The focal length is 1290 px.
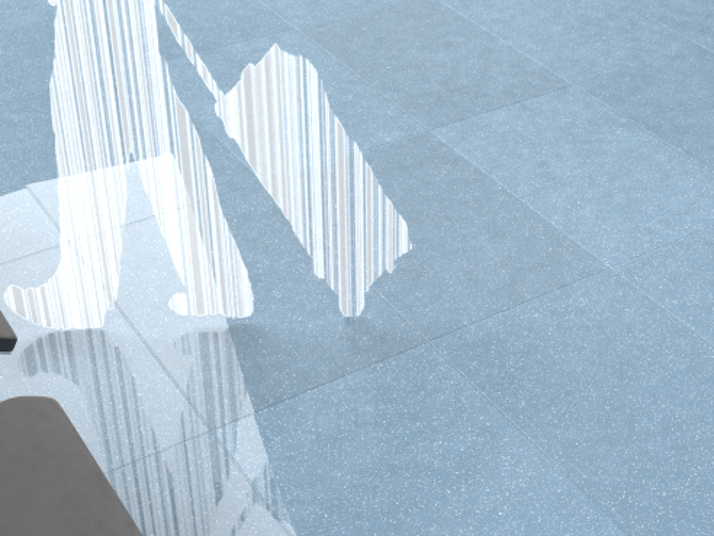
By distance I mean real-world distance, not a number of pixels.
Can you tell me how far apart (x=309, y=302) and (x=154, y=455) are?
0.53 metres

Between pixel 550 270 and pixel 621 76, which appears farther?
pixel 621 76

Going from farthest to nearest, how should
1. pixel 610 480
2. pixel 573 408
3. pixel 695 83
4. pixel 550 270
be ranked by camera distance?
pixel 695 83 → pixel 550 270 → pixel 573 408 → pixel 610 480

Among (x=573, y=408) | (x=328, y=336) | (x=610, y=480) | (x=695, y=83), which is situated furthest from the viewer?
(x=695, y=83)

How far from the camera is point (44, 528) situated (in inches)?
68.1

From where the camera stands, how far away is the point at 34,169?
10.7 feet

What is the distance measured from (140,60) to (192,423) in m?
0.69

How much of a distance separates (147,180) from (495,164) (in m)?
1.05

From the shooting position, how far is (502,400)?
252 centimetres

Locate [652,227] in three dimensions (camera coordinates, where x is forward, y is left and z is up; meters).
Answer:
(3.01, -0.70, 0.10)

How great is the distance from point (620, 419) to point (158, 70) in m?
1.10

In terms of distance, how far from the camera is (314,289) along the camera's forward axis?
2.83m

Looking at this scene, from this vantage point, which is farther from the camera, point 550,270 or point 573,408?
point 550,270

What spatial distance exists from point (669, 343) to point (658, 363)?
74 millimetres

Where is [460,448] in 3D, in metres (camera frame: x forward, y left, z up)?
(2.42, -0.19, -0.34)

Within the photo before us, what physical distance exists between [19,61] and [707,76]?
6.49ft

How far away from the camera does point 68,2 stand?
2.31m

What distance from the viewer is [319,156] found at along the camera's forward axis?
2.52 metres

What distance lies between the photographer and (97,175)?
2.52 meters

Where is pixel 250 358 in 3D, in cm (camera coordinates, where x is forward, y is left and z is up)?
(264, 21, -18)

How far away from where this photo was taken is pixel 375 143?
11.0 feet

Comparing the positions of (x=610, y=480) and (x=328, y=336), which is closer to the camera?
(x=610, y=480)

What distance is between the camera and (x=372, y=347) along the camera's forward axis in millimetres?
2663
